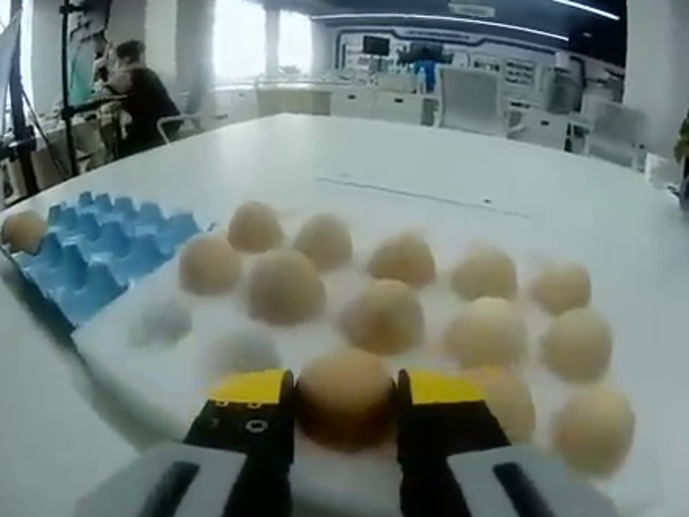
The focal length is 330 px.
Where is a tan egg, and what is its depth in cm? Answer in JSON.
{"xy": [383, 319], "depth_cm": 14.6}
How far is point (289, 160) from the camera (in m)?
0.540
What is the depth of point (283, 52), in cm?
534.1
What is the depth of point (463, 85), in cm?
172.2
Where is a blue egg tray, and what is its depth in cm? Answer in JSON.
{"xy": [102, 244], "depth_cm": 22.0}
